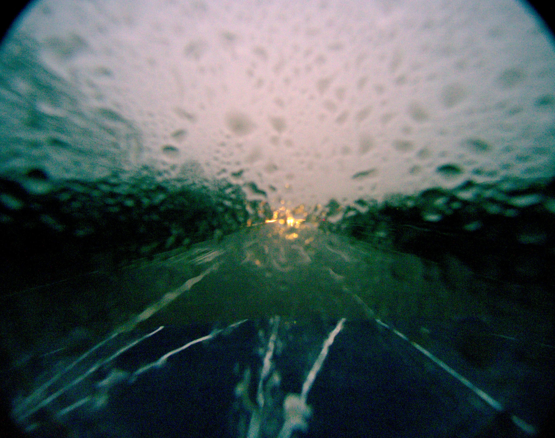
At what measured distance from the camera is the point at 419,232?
8.82m

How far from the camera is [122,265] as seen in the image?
8461 mm

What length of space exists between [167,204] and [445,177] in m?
55.3

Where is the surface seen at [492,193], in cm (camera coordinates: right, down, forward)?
(2483, -316, 2259)

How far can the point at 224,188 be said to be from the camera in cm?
6674

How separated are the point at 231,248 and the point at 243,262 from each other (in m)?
4.43

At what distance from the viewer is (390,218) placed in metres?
37.2

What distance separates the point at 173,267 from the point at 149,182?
189ft

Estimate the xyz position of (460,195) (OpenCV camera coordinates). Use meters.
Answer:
(26.29, -3.74, 28.15)

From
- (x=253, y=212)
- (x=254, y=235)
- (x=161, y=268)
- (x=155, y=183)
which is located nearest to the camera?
(x=161, y=268)

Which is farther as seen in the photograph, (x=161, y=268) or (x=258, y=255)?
(x=258, y=255)

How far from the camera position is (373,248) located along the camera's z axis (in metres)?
10.6

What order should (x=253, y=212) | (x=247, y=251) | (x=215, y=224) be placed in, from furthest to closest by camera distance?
(x=253, y=212) → (x=215, y=224) → (x=247, y=251)

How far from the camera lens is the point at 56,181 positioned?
10.6 m

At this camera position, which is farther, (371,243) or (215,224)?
(215,224)

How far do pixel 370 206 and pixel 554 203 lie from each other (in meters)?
38.8

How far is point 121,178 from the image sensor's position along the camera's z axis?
31.0m

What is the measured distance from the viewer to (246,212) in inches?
2293

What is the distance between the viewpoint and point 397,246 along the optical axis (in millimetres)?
10078

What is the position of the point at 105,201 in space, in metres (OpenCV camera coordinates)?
(-8.41, -0.94, 9.45)

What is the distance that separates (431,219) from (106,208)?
3453 centimetres

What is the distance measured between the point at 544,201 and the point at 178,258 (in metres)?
31.3

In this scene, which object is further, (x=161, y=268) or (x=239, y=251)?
(x=239, y=251)
